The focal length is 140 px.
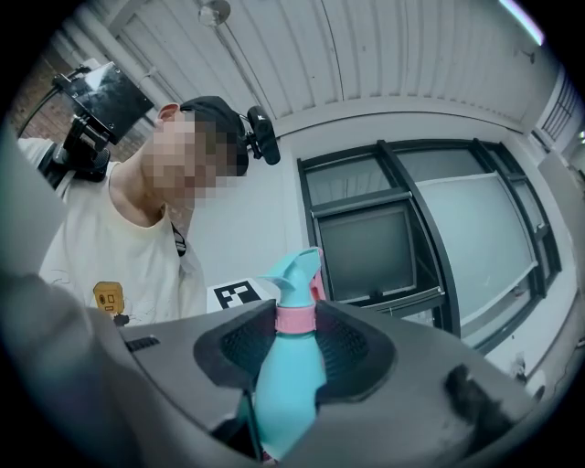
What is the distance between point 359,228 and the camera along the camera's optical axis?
3.779ft

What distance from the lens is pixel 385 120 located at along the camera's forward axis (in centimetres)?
105.2

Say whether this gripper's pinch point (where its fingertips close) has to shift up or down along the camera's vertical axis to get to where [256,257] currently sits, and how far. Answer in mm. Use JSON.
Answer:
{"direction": "down", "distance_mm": 87}

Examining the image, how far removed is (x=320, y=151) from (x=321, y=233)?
3.051 ft

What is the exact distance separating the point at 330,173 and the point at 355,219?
23.50 inches

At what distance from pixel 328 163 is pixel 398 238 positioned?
3.483ft

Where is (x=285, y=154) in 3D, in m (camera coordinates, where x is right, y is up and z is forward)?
(-0.092, 0.704, 1.110)

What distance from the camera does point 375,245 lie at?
1.109 m

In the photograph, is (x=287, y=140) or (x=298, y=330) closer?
(x=298, y=330)

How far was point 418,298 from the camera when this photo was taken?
2.274 ft

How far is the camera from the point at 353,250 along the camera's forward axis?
115.2 centimetres

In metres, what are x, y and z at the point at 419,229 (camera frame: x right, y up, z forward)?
(0.993, 0.040, 0.895)

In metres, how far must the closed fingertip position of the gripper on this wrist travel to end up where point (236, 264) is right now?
0.854

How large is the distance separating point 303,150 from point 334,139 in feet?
1.136

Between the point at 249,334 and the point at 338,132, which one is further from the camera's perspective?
the point at 338,132

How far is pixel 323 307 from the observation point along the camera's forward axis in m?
0.095

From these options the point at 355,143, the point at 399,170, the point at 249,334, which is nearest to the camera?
the point at 249,334

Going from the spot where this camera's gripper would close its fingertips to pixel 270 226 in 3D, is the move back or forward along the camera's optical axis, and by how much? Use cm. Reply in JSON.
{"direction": "forward", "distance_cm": 77.8}

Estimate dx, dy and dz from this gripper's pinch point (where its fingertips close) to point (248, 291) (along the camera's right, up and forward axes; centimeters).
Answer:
(-5.7, -2.2, 6.4)

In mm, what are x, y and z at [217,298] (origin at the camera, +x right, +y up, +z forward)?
(-94, -76, 142)

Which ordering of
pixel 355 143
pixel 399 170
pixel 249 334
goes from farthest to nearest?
1. pixel 355 143
2. pixel 399 170
3. pixel 249 334

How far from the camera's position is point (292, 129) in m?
1.189

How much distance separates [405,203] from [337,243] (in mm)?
713

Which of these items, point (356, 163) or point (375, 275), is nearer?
point (375, 275)

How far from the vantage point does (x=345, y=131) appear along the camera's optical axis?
1193mm

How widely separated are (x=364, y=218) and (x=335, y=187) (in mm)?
434

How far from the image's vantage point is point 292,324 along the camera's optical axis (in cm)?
9.5
